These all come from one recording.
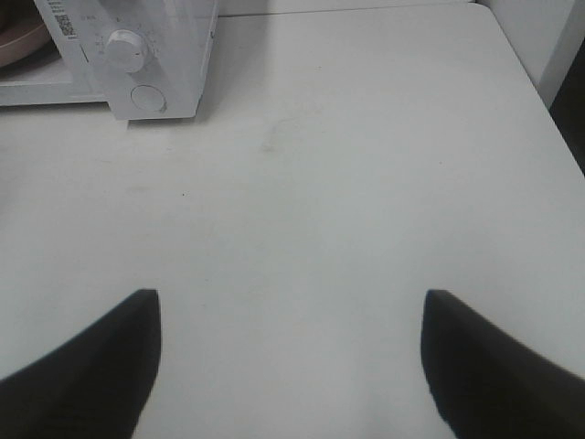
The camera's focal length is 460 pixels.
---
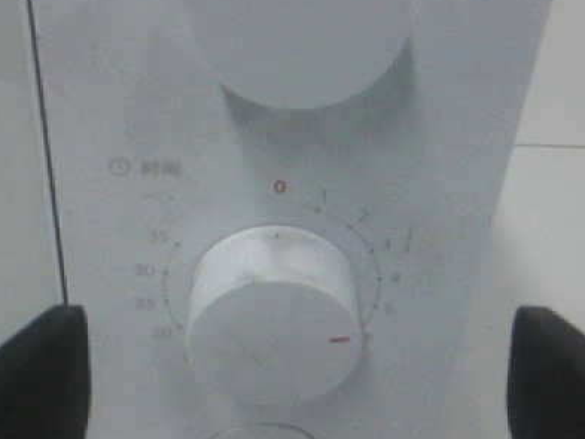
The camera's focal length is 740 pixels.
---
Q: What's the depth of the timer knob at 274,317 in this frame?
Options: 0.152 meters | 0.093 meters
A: 0.152 meters
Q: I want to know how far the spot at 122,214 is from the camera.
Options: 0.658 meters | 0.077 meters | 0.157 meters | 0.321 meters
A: 0.157 meters
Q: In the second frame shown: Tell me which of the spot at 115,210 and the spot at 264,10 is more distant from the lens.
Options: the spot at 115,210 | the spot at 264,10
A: the spot at 115,210
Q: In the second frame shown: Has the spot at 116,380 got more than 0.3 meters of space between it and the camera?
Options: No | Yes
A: No
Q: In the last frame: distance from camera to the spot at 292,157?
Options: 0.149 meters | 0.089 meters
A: 0.149 meters
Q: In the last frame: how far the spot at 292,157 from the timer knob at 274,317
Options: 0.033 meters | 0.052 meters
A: 0.033 meters
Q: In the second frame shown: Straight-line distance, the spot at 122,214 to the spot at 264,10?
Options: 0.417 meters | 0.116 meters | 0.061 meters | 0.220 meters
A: 0.061 meters
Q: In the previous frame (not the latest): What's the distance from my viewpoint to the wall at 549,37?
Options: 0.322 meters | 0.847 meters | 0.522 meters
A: 0.522 meters
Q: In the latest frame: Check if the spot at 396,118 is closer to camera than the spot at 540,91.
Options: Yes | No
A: Yes
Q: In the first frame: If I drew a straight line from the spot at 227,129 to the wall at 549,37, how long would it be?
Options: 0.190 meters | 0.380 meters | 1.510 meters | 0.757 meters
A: 0.380 meters
